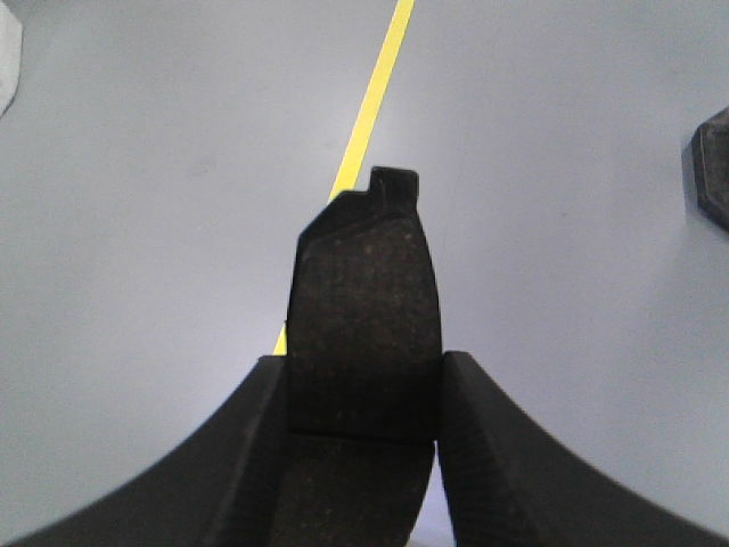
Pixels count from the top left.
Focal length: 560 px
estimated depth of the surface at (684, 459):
962 mm.
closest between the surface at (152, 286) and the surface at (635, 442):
The surface at (635, 442).
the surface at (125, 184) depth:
1437 mm.
